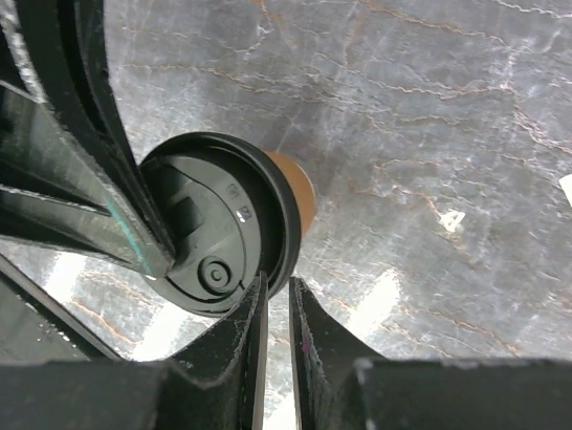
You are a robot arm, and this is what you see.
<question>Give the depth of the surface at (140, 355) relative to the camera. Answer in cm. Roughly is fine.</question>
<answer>34 cm from the camera.</answer>
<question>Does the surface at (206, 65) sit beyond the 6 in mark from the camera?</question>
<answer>yes</answer>
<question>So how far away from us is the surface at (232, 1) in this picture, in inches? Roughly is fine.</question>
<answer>10 in or so.</answer>
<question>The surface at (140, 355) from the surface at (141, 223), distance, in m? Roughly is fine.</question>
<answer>~0.22 m</answer>
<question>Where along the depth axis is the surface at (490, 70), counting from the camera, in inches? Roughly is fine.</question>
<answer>It's about 9 in away.</answer>
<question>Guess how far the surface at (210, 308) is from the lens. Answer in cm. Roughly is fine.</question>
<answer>18 cm from the camera.</answer>
